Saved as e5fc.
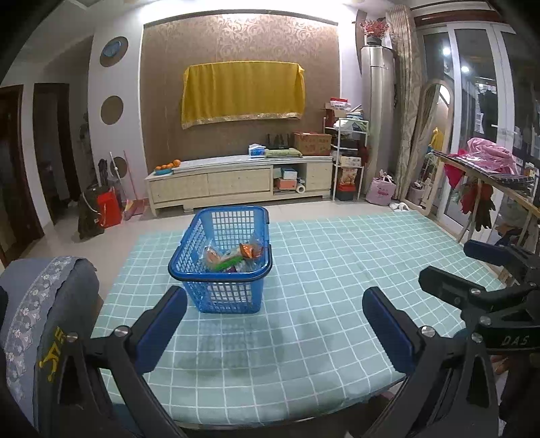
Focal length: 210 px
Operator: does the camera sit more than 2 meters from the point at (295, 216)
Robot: no
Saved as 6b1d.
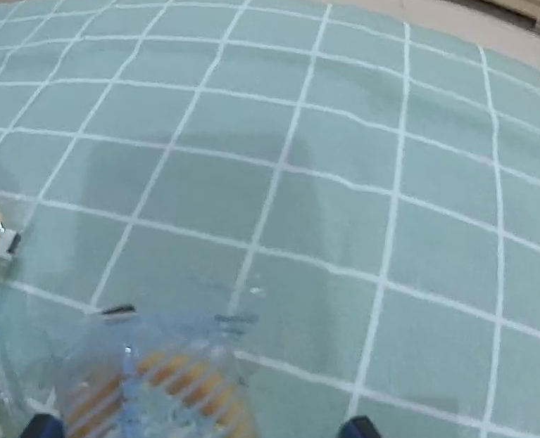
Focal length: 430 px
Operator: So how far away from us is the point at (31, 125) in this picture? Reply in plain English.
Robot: It's about 0.18 meters away.
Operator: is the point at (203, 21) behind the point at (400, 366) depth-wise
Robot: yes
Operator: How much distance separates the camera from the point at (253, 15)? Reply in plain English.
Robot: The camera is 0.23 meters from the point at (253, 15).
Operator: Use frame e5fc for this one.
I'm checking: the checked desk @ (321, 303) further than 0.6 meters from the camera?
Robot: no
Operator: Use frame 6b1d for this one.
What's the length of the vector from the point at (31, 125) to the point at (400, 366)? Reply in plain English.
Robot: I'd say 0.19 meters.
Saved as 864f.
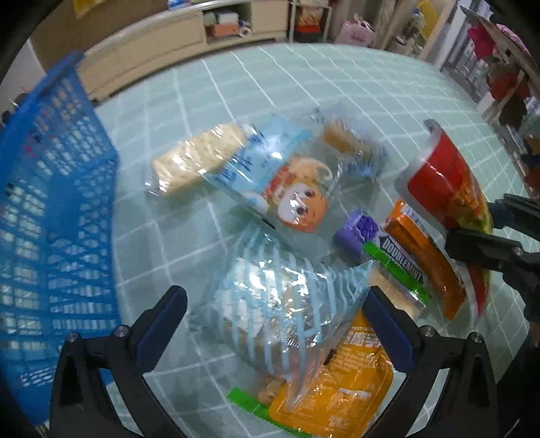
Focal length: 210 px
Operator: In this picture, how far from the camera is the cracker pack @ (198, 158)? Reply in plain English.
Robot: Roughly 0.13 meters.
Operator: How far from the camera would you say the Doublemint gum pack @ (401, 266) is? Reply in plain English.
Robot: The Doublemint gum pack @ (401, 266) sits about 0.12 meters away.
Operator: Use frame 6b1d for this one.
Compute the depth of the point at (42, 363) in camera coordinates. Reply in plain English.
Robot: Somewhere near 0.12 meters.
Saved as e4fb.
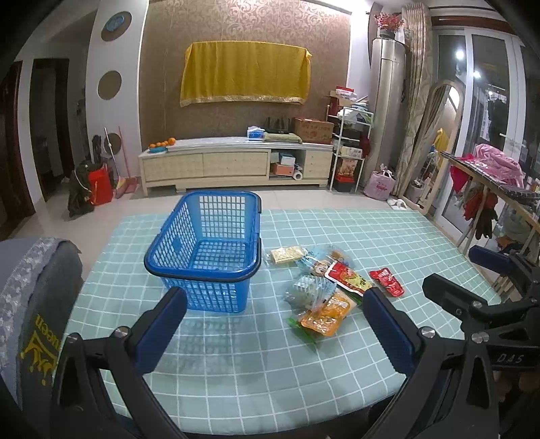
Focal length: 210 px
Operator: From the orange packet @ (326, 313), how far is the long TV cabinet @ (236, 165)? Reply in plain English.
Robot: ~1.51 meters
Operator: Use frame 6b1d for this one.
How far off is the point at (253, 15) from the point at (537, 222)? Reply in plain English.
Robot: Straight line: 0.18 meters.
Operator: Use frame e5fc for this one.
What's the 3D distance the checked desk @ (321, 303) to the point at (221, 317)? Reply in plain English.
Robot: Around 0.20 meters.
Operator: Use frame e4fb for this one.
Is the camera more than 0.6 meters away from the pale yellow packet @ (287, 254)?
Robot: no
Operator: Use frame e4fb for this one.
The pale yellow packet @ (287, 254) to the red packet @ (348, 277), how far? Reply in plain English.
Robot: It comes to 0.15 meters.
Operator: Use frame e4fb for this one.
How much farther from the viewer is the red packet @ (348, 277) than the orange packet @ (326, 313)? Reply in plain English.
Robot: Just about 0.06 meters.
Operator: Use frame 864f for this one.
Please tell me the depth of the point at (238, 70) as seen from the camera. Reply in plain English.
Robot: The point at (238, 70) sits about 0.20 meters away.
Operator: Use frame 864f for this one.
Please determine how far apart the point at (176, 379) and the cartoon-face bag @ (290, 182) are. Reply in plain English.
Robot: Roughly 0.14 meters in a straight line.
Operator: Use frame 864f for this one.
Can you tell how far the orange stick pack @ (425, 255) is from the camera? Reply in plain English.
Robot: Somewhere near 0.12 meters.
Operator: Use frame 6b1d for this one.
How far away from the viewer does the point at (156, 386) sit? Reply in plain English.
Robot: 0.10 meters or so.
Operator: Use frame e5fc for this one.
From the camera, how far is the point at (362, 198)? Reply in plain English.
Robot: Depth: 2.01 meters.
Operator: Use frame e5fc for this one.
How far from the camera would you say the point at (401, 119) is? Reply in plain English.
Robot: 1.61 meters or so.
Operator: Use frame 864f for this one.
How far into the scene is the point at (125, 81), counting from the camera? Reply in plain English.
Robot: About 0.20 meters from the camera.
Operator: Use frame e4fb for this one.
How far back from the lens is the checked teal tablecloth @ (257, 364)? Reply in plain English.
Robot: It's 0.26 meters away.
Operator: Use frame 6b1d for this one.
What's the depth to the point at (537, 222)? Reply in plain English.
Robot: About 0.16 meters.
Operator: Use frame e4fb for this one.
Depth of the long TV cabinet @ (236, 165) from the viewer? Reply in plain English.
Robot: It's about 1.63 meters away.
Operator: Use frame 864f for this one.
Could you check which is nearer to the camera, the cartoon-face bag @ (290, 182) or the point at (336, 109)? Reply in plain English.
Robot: The cartoon-face bag @ (290, 182).
